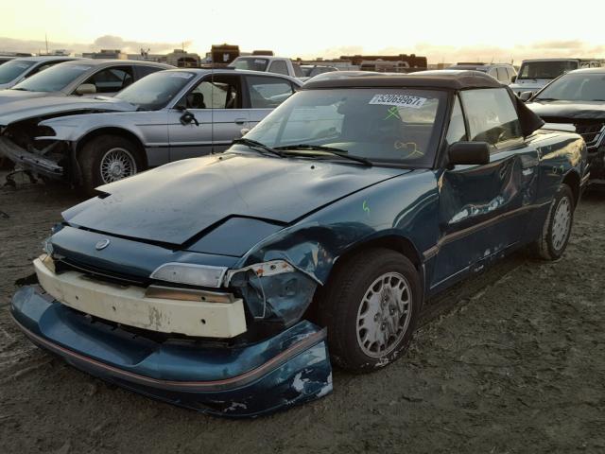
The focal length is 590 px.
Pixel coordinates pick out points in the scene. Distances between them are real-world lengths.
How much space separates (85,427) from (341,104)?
8.05 feet

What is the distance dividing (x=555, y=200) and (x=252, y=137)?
8.37 ft

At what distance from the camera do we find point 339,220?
111 inches

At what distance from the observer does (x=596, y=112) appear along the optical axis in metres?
7.74

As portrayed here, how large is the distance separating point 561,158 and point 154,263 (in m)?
3.61

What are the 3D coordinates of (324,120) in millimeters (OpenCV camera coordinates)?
(148, -707, 3938)

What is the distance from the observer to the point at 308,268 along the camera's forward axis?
2.65 m

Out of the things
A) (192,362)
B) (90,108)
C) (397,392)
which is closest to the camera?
(192,362)

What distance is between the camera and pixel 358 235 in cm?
287

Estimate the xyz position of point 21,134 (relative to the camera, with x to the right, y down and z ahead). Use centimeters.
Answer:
(-360, -118, 757)

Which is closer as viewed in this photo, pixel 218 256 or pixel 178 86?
pixel 218 256

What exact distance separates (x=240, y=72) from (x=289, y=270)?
20.4 feet

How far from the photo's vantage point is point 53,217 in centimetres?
663

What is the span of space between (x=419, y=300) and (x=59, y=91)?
730 cm

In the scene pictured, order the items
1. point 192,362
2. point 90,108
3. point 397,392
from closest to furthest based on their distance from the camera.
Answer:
point 192,362, point 397,392, point 90,108

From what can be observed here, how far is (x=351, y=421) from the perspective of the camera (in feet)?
9.02

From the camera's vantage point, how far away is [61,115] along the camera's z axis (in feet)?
24.5

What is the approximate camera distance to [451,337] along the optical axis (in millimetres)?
3643

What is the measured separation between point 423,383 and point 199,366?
1.26m

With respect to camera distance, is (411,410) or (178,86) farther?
(178,86)

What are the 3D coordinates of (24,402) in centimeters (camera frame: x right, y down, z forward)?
(-137, 86, 292)

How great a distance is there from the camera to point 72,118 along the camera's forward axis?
23.3 feet

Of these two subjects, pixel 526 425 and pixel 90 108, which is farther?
pixel 90 108
